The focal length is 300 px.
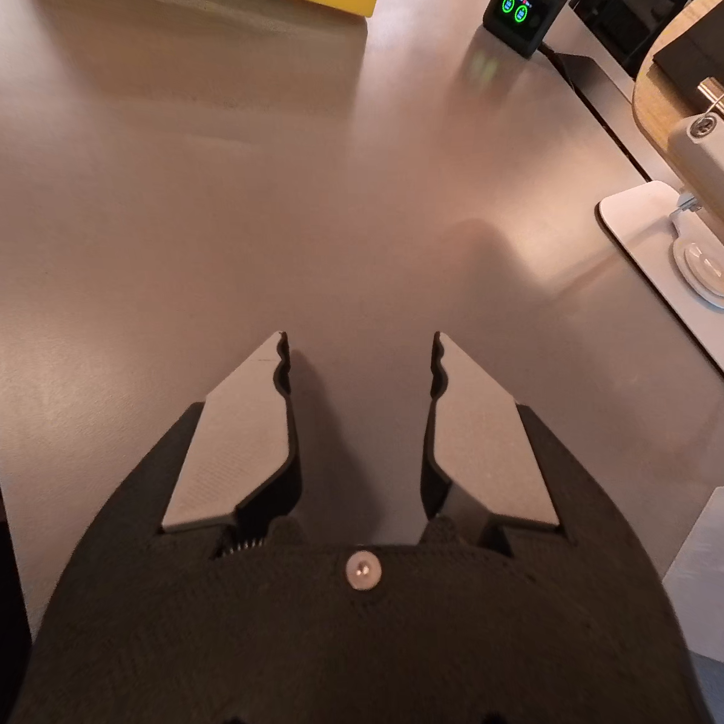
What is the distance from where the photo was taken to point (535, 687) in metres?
0.04

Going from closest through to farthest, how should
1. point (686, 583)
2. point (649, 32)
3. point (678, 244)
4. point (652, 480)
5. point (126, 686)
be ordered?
point (126, 686)
point (686, 583)
point (652, 480)
point (678, 244)
point (649, 32)

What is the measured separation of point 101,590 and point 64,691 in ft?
0.04

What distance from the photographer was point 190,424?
8.2 cm

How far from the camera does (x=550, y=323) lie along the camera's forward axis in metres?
0.23

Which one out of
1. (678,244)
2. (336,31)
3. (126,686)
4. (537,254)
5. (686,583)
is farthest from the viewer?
(678,244)

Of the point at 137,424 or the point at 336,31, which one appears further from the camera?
the point at 336,31

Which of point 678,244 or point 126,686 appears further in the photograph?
point 678,244

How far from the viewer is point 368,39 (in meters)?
0.29

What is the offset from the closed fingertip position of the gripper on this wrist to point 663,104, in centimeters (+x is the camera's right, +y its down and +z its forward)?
(21.2, -16.6, 6.0)

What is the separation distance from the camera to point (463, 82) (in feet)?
1.02

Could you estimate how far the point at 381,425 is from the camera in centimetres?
16.3

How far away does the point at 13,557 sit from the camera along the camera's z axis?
108 millimetres

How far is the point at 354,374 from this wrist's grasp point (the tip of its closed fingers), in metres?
0.03

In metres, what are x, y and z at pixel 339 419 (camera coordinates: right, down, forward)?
(-0.012, 0.030, 0.158)

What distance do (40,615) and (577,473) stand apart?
0.17 m

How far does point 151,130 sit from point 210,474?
0.22 metres

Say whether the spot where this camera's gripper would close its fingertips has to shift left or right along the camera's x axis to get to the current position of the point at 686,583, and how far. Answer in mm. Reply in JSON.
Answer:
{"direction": "right", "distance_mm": 183}

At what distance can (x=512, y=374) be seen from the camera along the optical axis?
201 millimetres

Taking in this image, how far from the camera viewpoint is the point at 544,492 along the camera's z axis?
67 millimetres

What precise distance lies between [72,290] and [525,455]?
0.644 feet

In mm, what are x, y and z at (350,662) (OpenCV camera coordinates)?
(-1, 40, 41)

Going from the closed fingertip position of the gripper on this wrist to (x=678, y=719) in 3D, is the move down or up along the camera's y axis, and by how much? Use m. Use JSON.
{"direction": "down", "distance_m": 0.061}

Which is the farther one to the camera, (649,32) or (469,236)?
(649,32)

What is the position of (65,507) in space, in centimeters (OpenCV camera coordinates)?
(-11.3, 5.6, 11.6)

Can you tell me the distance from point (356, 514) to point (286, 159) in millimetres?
226

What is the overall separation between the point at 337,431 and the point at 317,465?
0.02 metres
